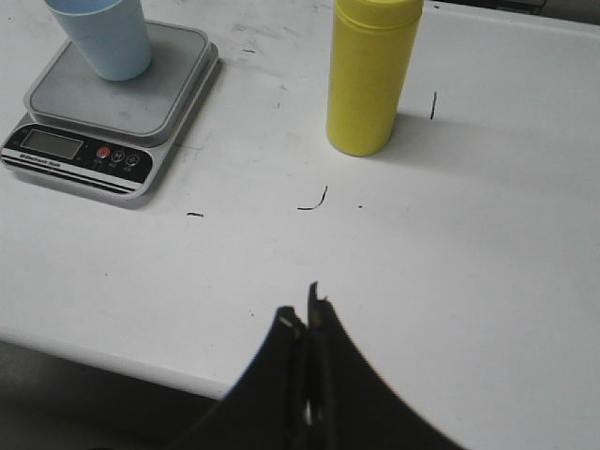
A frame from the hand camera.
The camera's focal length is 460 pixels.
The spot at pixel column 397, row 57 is 11.5 cm above the tabletop.
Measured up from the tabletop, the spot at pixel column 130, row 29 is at 9.4 cm.
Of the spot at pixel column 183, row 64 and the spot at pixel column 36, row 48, the spot at pixel column 36, row 48 is lower.
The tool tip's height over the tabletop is 23.7 cm.
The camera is 35.4 cm above the tabletop.
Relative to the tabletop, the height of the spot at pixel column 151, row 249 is 0.0 cm.
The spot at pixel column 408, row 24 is 14.2 cm above the tabletop.
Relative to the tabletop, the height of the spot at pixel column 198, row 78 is 2.6 cm.
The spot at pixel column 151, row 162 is 2.2 cm above the tabletop.
